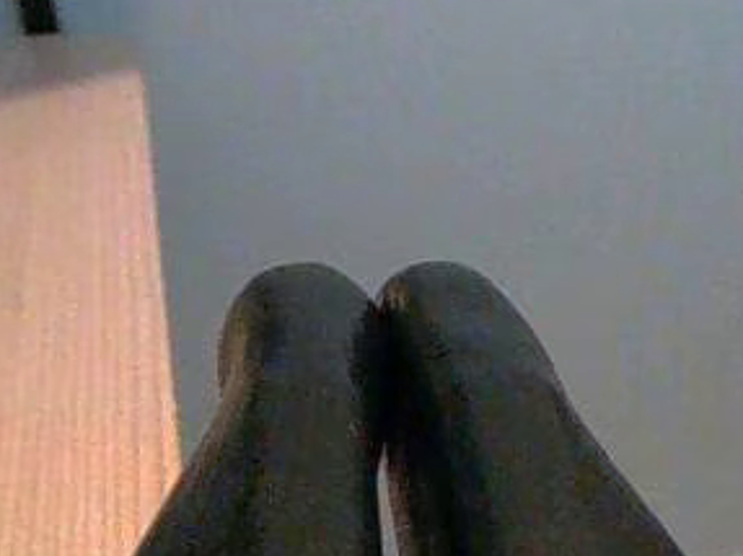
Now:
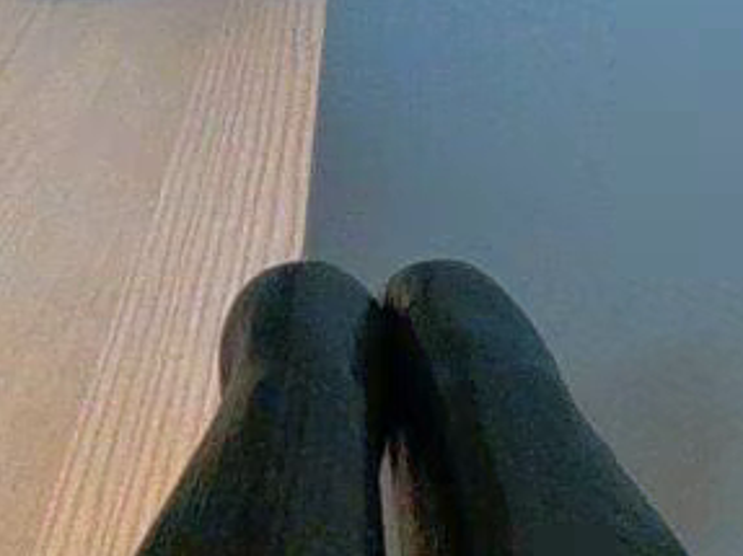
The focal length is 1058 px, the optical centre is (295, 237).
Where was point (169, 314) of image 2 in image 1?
[56, 424]
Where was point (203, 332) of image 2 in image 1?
[94, 436]
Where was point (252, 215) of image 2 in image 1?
[116, 321]
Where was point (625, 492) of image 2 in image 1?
on the gripper
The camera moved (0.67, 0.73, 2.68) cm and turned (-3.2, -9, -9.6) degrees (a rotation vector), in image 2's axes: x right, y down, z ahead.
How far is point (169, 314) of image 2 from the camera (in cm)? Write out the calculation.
Match in image 1: (56, 424)
Lens distortion: small
Without the rotation = (56, 424) rotated by (3.2, 9, 9.6) degrees = (205, 333)
Parallax in x = 205 - 169 = 36 px
Pixels from centre = 205 - 295 = -90 px
Depth = (focal length * move right - pixels from centre * move ahead) / parallax = (1058 * 0.67 - (-90) * 2.68) / 36 = (708.86 - (-241.2)) / 36 = 950.06 / 36 = 26.4 cm
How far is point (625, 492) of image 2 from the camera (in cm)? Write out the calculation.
Match in image 1: it moves with the camera, so can't triangulate
Depth ≈ 6.8 cm
